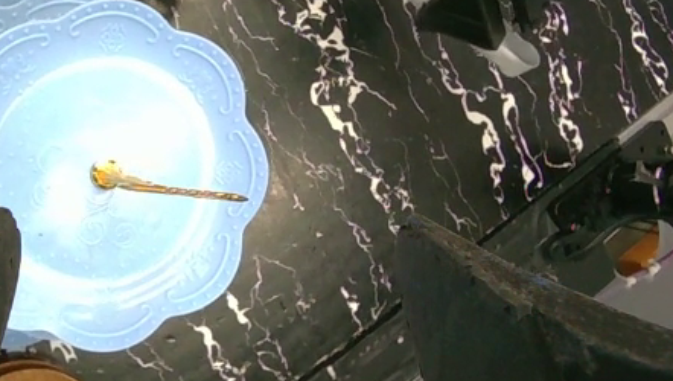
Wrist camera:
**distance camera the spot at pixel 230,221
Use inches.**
12.6 in

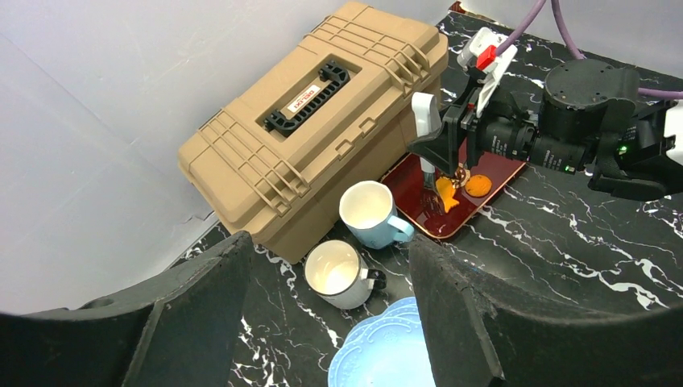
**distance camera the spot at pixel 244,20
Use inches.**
23.7 in

